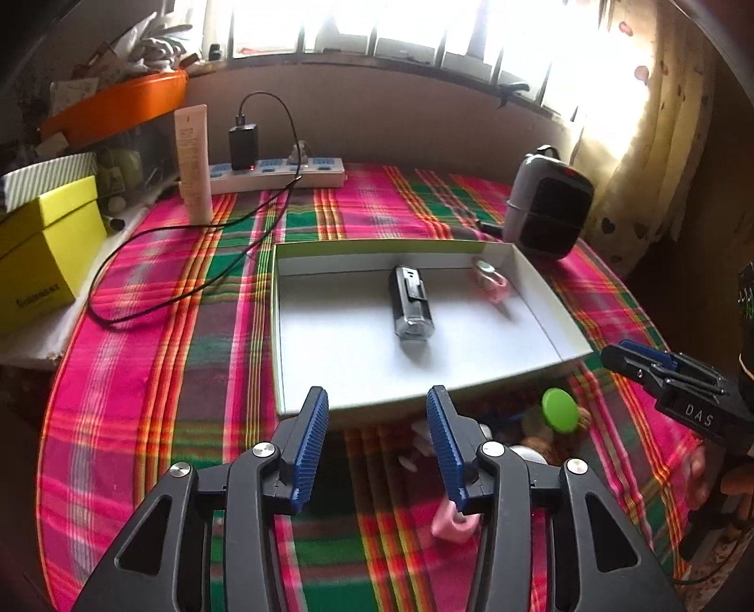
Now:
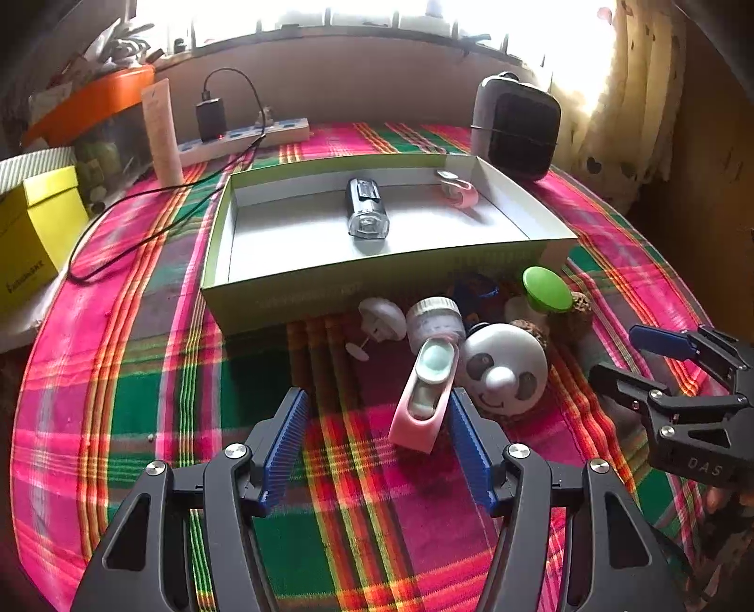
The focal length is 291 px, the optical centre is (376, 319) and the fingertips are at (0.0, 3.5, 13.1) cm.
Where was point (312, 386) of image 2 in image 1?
[368, 486]
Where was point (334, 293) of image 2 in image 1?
[392, 416]
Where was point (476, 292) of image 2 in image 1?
[505, 417]
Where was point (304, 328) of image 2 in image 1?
[359, 436]
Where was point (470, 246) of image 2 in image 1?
[503, 379]
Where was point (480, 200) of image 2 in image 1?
[511, 293]
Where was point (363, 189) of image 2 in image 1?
[411, 288]
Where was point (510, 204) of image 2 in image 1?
[538, 301]
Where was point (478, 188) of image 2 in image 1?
[509, 279]
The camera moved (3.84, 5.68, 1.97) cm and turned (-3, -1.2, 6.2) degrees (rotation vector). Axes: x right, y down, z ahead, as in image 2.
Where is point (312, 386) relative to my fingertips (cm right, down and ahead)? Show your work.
Match in image 1: (368, 486)
Lens distortion: too large to triangulate
Depth by eye ≈ 13.0 cm
Right of the camera ≈ -3.0 cm
Down from the camera ≈ 3.1 cm
Offset = (right, down, depth) − fingertips = (-3.0, 3.1, 13.0) − (0.0, 3.5, 13.1) = (-3.0, -0.4, -0.1) cm
Would closing now pinch that exact spot? maybe
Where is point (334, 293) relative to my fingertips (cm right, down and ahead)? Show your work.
Match in image 1: (392, 416)
Lens distortion: small
Corrected for the turn = (392, 416) rotated by (3, 1.2, -6.2) degrees = (407, 397)
Shift in y = 397 − 293 = 104 px
Pixels from centre = 397 − 319 = 78 px
Depth = (focal length × move down − pixels from centre × move ahead) / shift = (291 × 5.68 − 78 × 1.97) / 104 = (1652.88 − 153.66) / 104 = 1499.22 / 104 = 14.4 cm
Right of the camera = (x − centre x) × depth / focal length = (334 − 376) × 14.4 / 291 = -2.1 cm
Down from the camera = (y − centre y) × depth / focal length = (293 − 319) × 14.4 / 291 = -1.3 cm
Offset = (right, down, depth) − fingertips = (-2.1, -1.3, 14.4) − (0.0, 3.5, 13.1) = (-2.1, -4.8, 1.3) cm
Would closing now pinch that exact spot? no
